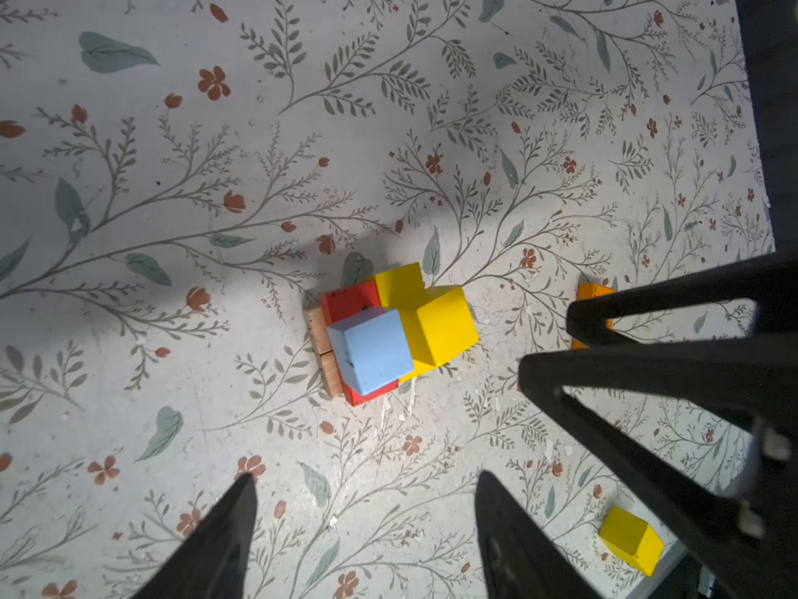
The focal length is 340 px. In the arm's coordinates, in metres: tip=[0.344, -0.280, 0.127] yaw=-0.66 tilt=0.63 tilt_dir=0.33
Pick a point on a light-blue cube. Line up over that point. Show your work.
Light-blue cube: pixel (370, 350)
Going straight down, the gripper lands at: (290, 402)
Offset right in the picture ≈ 0.025 m
Offset up in the picture ≈ 0.032 m
Picture right, in the arm's axes = (cos(yaw), sin(yaw)) = (cos(-0.66), sin(-0.66)) = (0.790, -0.613)
Picture up, in the arm's axes = (-sin(yaw), cos(yaw)) = (0.613, 0.790)
Move = offset right · picture right + offset up · picture up = 0.025 · (0.790, -0.613) + 0.032 · (0.613, 0.790) = (0.039, 0.010) m
New position = tip + move = (0.344, -0.280) + (0.039, 0.010) = (0.383, -0.270) m
Length of the move = √(0.039² + 0.010²) = 0.040 m
Lined up to begin with (within 0.02 m)? 0.040 ≥ 0.02, so no
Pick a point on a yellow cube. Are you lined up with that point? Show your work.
Yellow cube: pixel (443, 323)
Going straight down, the gripper lands at: (290, 402)
Offset right in the picture ≈ 0.065 m
Offset up in the picture ≈ 0.044 m
Picture right, in the arm's axes = (cos(yaw), sin(yaw)) = (cos(-0.66), sin(-0.66)) = (0.790, -0.613)
Picture up, in the arm's axes = (-sin(yaw), cos(yaw)) = (0.613, 0.790)
Move = offset right · picture right + offset up · picture up = 0.065 · (0.790, -0.613) + 0.044 · (0.613, 0.790) = (0.078, -0.005) m
New position = tip + move = (0.344, -0.280) + (0.078, -0.005) = (0.422, -0.285) m
Length of the move = √(0.078² + (-0.005)²) = 0.078 m
Lined up (within 0.02 m)? 0.078 ≥ 0.02, so no
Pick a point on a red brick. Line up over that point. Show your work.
Red brick: pixel (348, 303)
Going straight down, the gripper lands at: (290, 402)
Offset right in the picture ≈ 0.025 m
Offset up in the picture ≈ 0.054 m
Picture right, in the arm's axes = (cos(yaw), sin(yaw)) = (cos(-0.66), sin(-0.66)) = (0.790, -0.613)
Picture up, in the arm's axes = (-sin(yaw), cos(yaw)) = (0.613, 0.790)
Move = offset right · picture right + offset up · picture up = 0.025 · (0.790, -0.613) + 0.054 · (0.613, 0.790) = (0.053, 0.027) m
New position = tip + move = (0.344, -0.280) + (0.053, 0.027) = (0.397, -0.253) m
Length of the move = √(0.053² + 0.027²) = 0.059 m
Lined up to begin with (within 0.02 m)? 0.059 ≥ 0.02, so no
